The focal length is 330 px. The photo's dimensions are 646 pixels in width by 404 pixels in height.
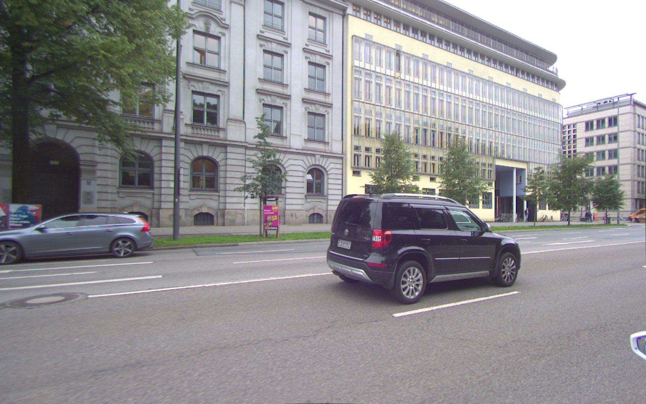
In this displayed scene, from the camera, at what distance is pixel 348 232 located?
14.8 ft

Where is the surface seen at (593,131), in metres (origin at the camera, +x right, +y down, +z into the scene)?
(54.24, -14.19, 67.18)

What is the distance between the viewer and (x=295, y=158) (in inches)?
1081

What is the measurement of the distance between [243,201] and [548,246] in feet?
64.5

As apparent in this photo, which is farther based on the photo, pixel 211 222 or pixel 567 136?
pixel 567 136

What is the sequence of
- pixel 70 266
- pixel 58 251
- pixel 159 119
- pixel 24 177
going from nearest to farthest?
1. pixel 70 266
2. pixel 58 251
3. pixel 24 177
4. pixel 159 119

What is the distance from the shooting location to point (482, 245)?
6373 millimetres

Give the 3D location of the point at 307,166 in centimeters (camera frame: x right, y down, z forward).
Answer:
(-152, -313, 2822)

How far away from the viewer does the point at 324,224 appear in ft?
15.2

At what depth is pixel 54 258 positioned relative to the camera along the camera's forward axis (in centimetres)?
943

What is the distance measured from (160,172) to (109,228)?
1256 cm

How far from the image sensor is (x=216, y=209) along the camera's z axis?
24169 millimetres

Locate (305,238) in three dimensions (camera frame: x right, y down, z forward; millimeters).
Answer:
(-304, 496, 5004)

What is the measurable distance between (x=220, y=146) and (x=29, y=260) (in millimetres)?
16056

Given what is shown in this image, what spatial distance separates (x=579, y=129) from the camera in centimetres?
6907

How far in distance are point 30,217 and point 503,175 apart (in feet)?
167

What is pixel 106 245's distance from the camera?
1038 cm

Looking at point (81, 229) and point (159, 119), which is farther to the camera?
point (159, 119)

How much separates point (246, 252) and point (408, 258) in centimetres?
700

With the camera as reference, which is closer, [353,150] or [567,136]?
[353,150]

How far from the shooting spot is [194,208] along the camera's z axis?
76.9 ft

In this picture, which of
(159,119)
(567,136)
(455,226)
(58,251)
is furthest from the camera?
(567,136)

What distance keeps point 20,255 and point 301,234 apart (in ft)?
36.6
